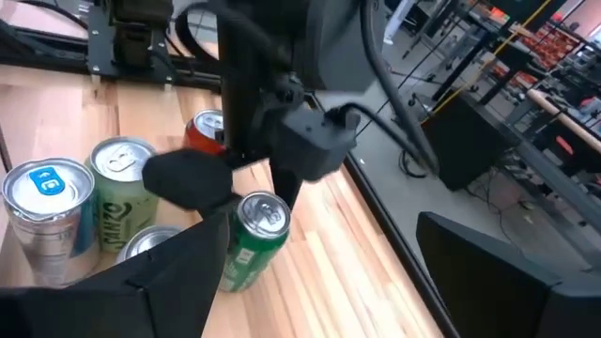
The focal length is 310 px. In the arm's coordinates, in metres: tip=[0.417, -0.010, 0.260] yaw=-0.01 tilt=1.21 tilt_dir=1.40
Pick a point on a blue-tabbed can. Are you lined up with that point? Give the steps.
Blue-tabbed can: pixel (47, 212)
Where the gripper would land if it went straight down: below the image
Gap right in the image ≈ -0.141 m
Gap up in the image ≈ 0.065 m
Image right, in the arm's axes = (cos(yaw), sin(yaw)) = (cos(-0.01), sin(-0.01)) = (1.000, -0.010)
Image up, in the arm's axes = (-sin(yaw), cos(yaw)) = (0.010, 1.000)
Move = gap right × image right + gap up × image up = -0.141 × (1.000, -0.010) + 0.065 × (0.010, 1.000) = (-0.140, 0.066) m
Target = tip + move = (0.417, -0.010) + (-0.140, 0.066) = (0.277, 0.056) m
Length of the move = √((-0.140)² + 0.066²) = 0.155 m
Lined up (within 0.02 m)? 0.155 ≥ 0.02, so no
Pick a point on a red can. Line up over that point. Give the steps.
Red can: pixel (202, 131)
Where the gripper would land if it went straight down: below the image
Gap right in the image ≈ -0.066 m
Gap up in the image ≈ 0.206 m
Image right, in the arm's axes = (cos(yaw), sin(yaw)) = (cos(-0.01), sin(-0.01)) = (1.000, -0.010)
Image up, in the arm's axes = (-sin(yaw), cos(yaw)) = (0.010, 1.000)
Move = gap right × image right + gap up × image up = -0.066 × (1.000, -0.010) + 0.206 × (0.010, 1.000) = (-0.064, 0.207) m
Target = tip + move = (0.417, -0.010) + (-0.064, 0.207) = (0.353, 0.197) m
Length of the move = √((-0.064)² + 0.207²) = 0.217 m
Lined up before the move (within 0.02 m)? 0.217 ≥ 0.02, so no
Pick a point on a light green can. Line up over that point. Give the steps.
Light green can: pixel (117, 192)
Where the gripper would land if it went straight down: below the image
Gap right in the image ≈ -0.113 m
Gap up in the image ≈ 0.109 m
Image right, in the arm's axes = (cos(yaw), sin(yaw)) = (cos(-0.01), sin(-0.01)) = (1.000, -0.010)
Image up, in the arm's axes = (-sin(yaw), cos(yaw)) = (0.010, 1.000)
Move = gap right × image right + gap up × image up = -0.113 × (1.000, -0.010) + 0.109 × (0.010, 1.000) = (-0.112, 0.110) m
Target = tip + move = (0.417, -0.010) + (-0.112, 0.110) = (0.305, 0.100) m
Length of the move = √((-0.112)² + 0.110²) = 0.157 m
Lined up before the move (within 0.02 m)? 0.157 ≥ 0.02, so no
